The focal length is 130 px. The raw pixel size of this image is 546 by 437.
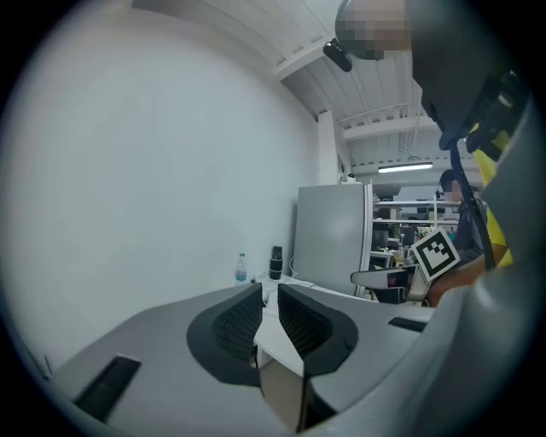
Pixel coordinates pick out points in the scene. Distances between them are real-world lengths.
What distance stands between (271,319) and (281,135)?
1.33 m

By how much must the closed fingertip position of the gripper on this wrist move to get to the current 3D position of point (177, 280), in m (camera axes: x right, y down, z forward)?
(-0.470, 0.243, 0.393)

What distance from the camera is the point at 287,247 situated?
1.13 m

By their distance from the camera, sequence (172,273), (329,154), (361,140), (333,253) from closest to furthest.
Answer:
(172,273), (333,253), (329,154), (361,140)

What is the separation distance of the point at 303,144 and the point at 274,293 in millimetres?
1463

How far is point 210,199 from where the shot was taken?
2.078 feet

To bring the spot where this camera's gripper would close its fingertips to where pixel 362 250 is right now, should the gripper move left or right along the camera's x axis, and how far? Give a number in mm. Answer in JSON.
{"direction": "right", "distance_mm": 578}

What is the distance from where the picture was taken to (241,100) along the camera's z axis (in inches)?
28.17

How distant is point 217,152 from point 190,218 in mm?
392

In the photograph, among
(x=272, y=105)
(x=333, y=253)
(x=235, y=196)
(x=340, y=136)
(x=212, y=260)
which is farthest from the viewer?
(x=340, y=136)

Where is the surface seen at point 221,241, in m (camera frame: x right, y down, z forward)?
(-0.292, 0.124, 0.683)

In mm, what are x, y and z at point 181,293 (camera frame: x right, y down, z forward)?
(-460, 370, 508)

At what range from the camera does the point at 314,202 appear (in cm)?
96.0

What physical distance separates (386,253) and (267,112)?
3411mm

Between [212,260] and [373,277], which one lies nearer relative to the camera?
[373,277]

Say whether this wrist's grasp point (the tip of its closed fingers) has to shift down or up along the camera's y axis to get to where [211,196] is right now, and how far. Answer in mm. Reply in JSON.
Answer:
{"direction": "up", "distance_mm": 171}

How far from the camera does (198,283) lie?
22.72 inches

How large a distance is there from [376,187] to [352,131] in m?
2.13

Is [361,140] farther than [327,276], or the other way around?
[361,140]

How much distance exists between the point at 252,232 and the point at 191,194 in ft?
1.45

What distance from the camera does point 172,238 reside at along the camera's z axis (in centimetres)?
50.0

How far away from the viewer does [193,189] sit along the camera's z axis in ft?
1.86

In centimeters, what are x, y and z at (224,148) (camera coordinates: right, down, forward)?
(-28.7, -41.1, 67.4)

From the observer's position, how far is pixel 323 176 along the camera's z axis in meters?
1.56

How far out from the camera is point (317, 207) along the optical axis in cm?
94.3

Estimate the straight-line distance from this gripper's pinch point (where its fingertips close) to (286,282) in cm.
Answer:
91.1

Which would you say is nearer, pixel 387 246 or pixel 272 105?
pixel 272 105
